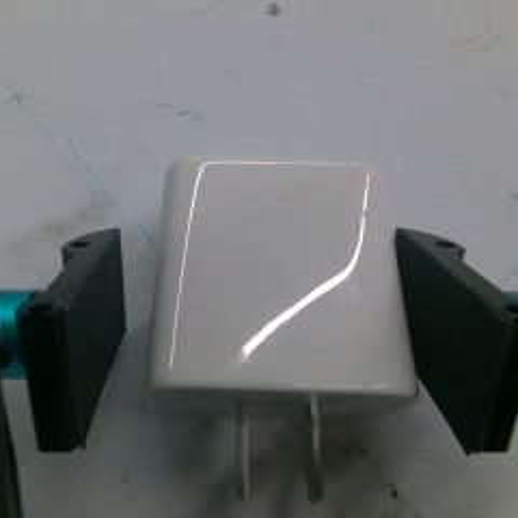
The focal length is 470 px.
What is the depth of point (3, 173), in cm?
12.9
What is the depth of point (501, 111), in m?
0.14
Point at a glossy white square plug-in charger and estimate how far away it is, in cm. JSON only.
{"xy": [281, 337], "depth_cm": 7.4}
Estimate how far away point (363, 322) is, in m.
0.08
